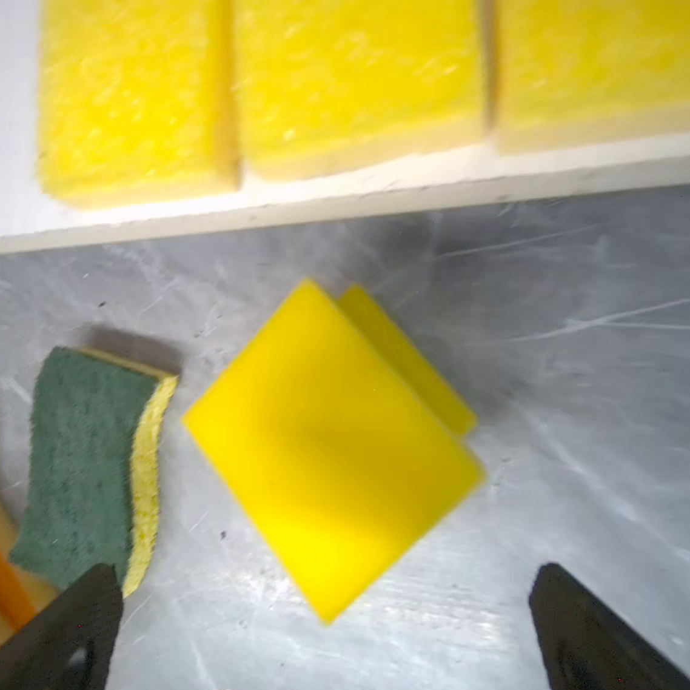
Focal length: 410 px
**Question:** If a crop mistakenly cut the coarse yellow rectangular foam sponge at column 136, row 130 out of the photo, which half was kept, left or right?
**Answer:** right

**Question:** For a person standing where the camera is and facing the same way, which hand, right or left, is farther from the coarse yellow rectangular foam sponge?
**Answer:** right

